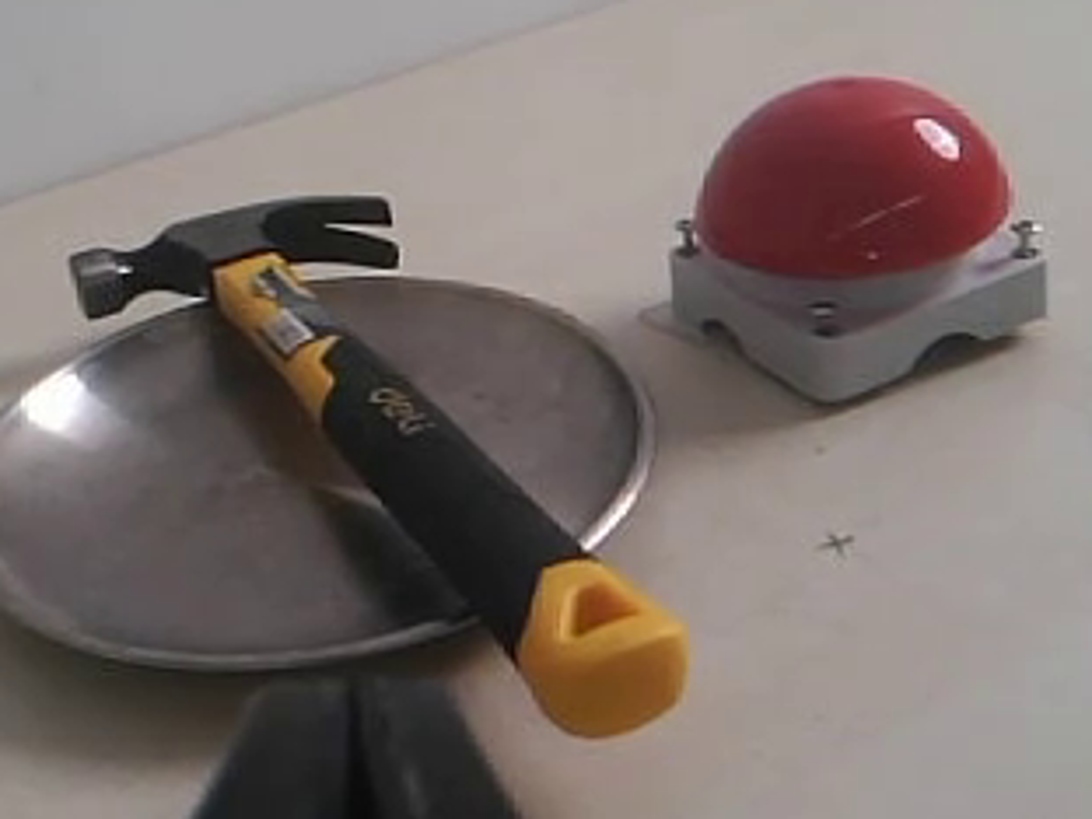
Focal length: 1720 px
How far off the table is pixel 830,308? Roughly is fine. 3 cm
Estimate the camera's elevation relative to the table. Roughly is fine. 29 cm
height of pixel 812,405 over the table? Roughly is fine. 0 cm
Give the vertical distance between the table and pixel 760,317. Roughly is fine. 2 cm
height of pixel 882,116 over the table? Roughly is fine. 7 cm
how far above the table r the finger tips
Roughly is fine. 20 cm
